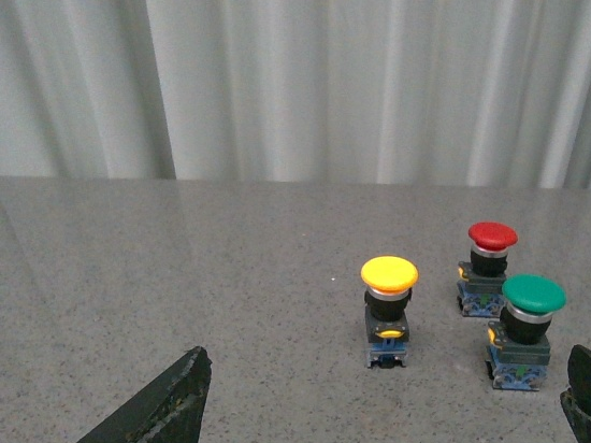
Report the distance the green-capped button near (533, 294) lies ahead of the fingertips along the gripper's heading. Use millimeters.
About 146 mm, forward only.
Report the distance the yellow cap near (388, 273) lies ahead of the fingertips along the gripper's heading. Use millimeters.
About 174 mm, forward only.
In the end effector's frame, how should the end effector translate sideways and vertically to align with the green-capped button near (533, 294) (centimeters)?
It's 11.1 cm right and 8.2 cm down in the gripper's frame.
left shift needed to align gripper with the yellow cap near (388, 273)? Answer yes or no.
No
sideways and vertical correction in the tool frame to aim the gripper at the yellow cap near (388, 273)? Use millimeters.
The sideways and vertical offset from the gripper's axis to the yellow cap near (388, 273) is 22 mm right and 84 mm down.
